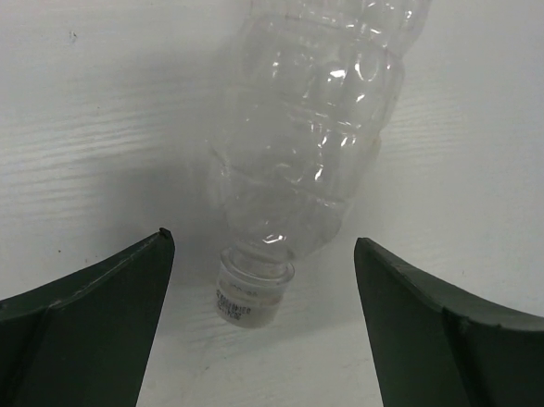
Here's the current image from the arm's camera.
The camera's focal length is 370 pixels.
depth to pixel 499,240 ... 0.21 meters
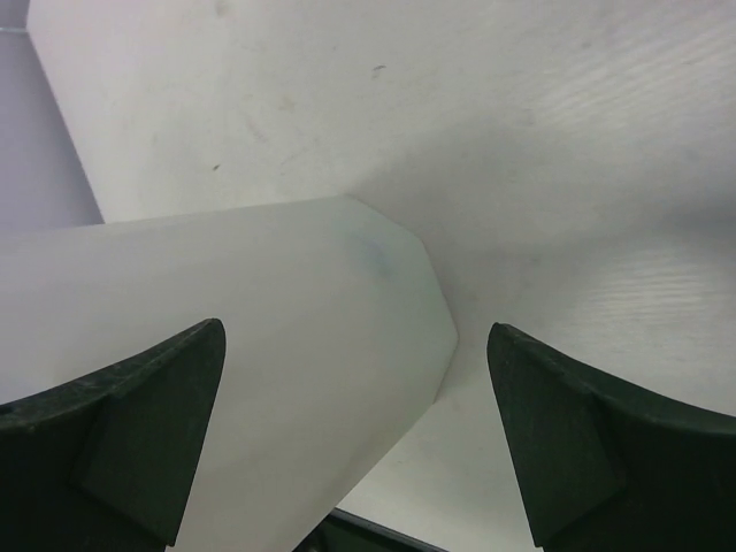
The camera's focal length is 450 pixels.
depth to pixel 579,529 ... 0.09 meters
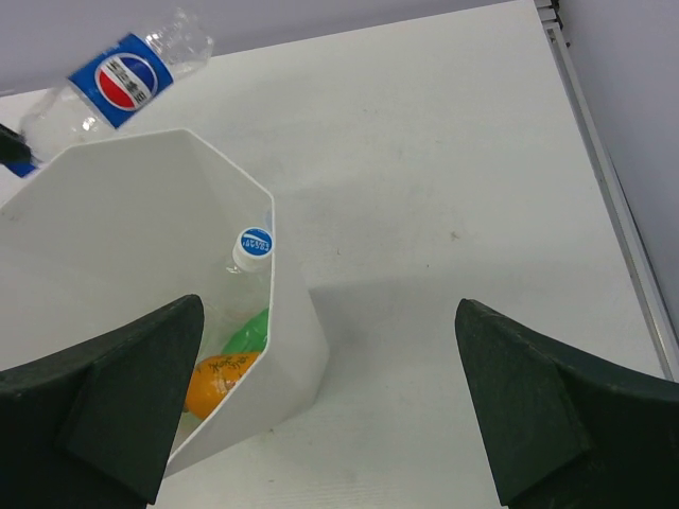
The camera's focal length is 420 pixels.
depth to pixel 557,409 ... 0.08 meters
